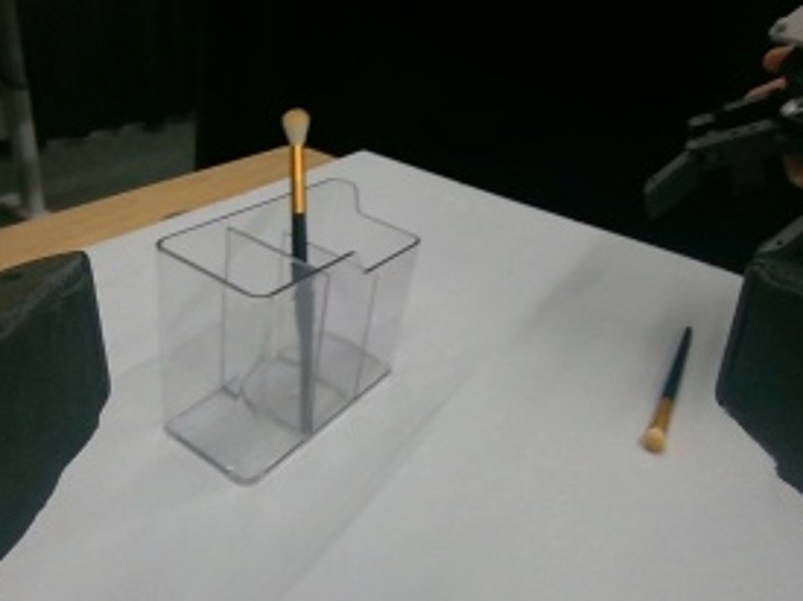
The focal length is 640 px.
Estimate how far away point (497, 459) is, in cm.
32.8
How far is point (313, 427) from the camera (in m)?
0.318
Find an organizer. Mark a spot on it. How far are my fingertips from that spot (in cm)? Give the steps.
Where the fingertips would meet: pixel (396, 276), depth ≈ 10.8 cm
Organizer: pixel (281, 334), depth ≈ 25.7 cm
Ahead = object depth - fingertip depth = 25.7 - 10.8 = 14.9 cm
Right of the fingertips ≈ -4.0 cm
Down from the fingertips ≈ 1.7 cm
Straight-line distance = sqrt(ahead^2 + right^2 + down^2) = sqrt(14.9^2 + (-4.0)^2 + 1.7^2) = 15.5 cm
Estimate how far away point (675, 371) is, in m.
0.413
